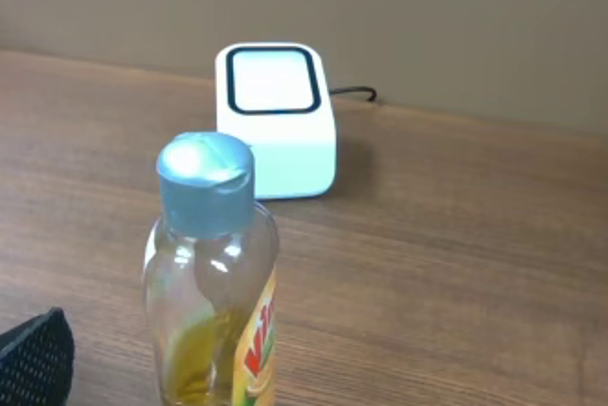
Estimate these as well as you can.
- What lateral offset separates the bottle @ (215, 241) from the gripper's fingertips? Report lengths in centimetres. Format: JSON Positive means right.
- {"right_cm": -4.7}
